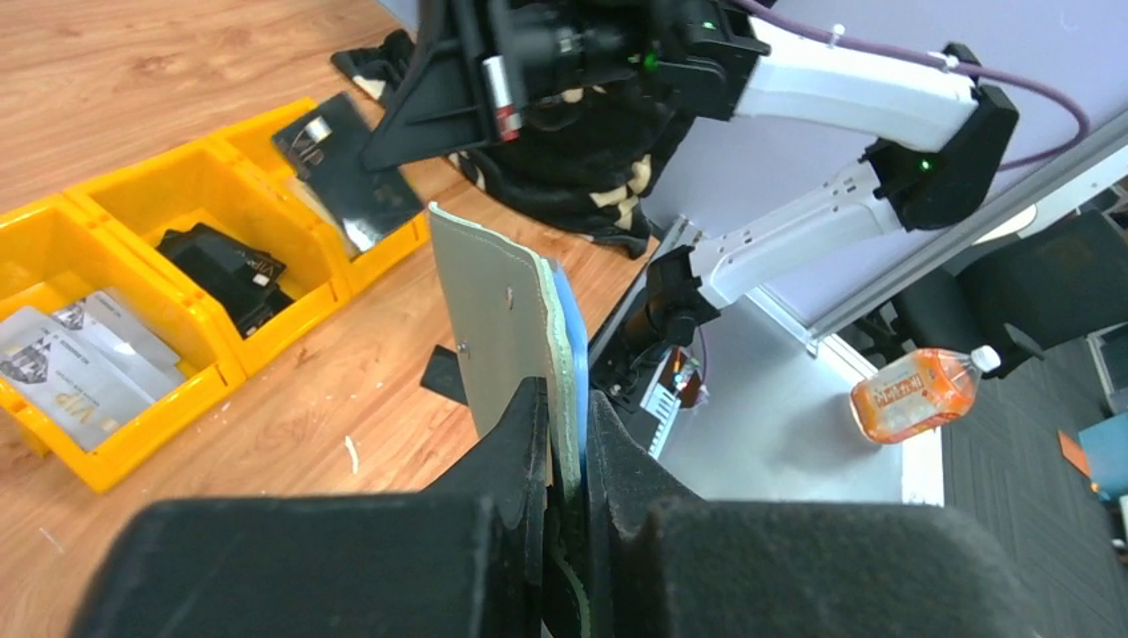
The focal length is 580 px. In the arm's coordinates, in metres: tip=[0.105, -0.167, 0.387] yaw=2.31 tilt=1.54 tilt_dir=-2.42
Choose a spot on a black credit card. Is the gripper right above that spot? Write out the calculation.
Black credit card: pixel (370, 200)
Spot straight below the gripper: (338, 627)
Offset right in the picture ~ -0.068 m, ignoring height (the point only appears right of the landing spot because of the viewpoint)
Offset up in the picture ~ 0.201 m
Picture right, in the arm's axes = (cos(yaw), sin(yaw)) = (cos(2.31), sin(2.31)) = (-0.674, 0.739)
Picture up, in the arm's axes = (-sin(yaw), cos(yaw)) = (-0.739, -0.674)
Move = offset right * picture right + offset up * picture up = -0.068 * (-0.674, 0.739) + 0.201 * (-0.739, -0.674) = (-0.103, -0.186) m
Target = tip + move = (0.105, -0.167) + (-0.103, -0.186) = (0.002, -0.353) m
Distance to move = sqrt((-0.103)**2 + (-0.186)**2) = 0.213 m
Lined up (within 0.02 m)? 0.213 >= 0.02, so no
